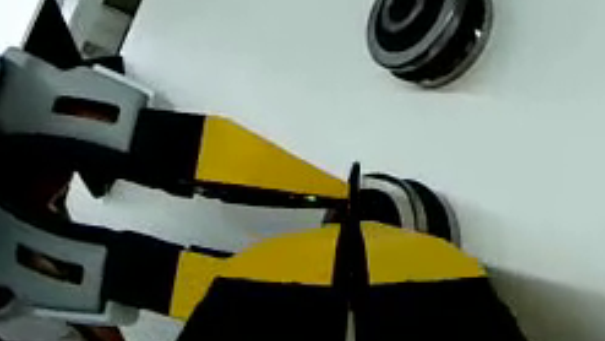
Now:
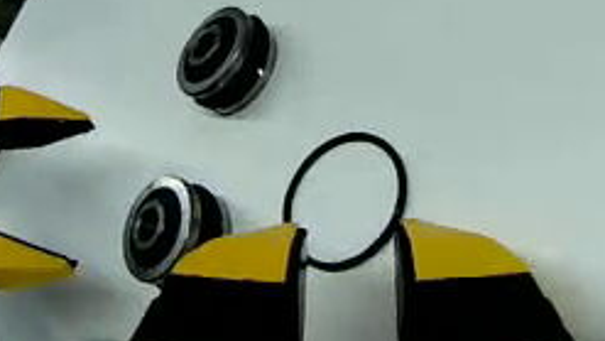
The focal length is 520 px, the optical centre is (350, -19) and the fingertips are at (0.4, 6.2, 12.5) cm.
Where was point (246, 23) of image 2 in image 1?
out of view
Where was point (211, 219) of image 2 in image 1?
[437, 220]
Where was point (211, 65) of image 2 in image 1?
[417, 29]
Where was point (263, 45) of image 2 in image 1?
out of view
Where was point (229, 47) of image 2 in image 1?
[438, 6]
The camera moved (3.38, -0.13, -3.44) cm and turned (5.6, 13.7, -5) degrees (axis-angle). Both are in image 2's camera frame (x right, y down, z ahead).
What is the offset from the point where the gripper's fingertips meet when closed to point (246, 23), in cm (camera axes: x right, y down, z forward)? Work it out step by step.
Match in image 1: out of view, so can't triangulate
Estimated depth ≈ 19.9 cm
Right of the camera = (x - centre x) · depth / focal length = (246 - 350) · 19.9 / 520 = -4.0 cm
Down from the camera = (y - centre y) · depth / focal length = (23 - (-19)) · 19.9 / 520 = 1.6 cm
Offset = (right, down, depth) - fingertips = (-4.0, 1.6, 19.9) - (0.4, 6.2, 12.5) = (-4.4, -4.6, 7.4) cm
If I closed now, would that point be between the fingertips? no
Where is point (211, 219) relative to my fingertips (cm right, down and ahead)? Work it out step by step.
Match in image 1: (437, 220)
Lens distortion: too large to triangulate
Estimated depth ≈ 15.6 cm
Right of the camera ≈ -4.6 cm
Down from the camera ≈ 7.9 cm
Offset = (right, down, depth) - fingertips = (-4.6, 7.9, 15.6) - (0.4, 6.2, 12.5) = (-5.0, 1.7, 3.1) cm
If I closed now, would that point be between the fingertips? no
